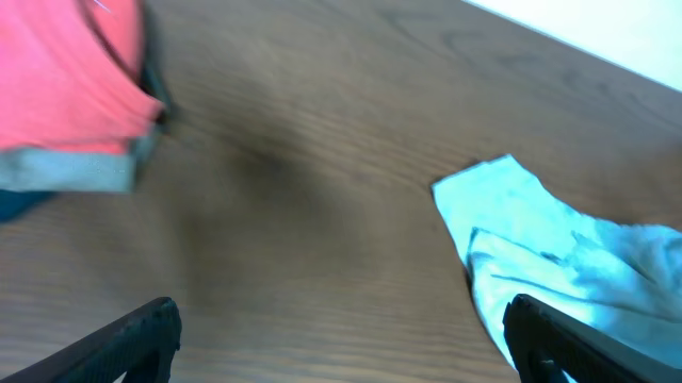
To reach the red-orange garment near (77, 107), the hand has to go left.
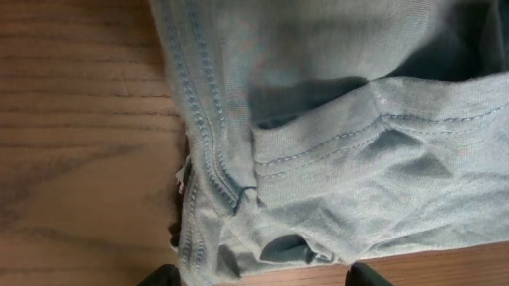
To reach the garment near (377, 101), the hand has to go right.
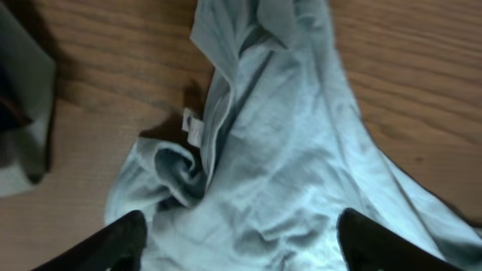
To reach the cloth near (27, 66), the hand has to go left.
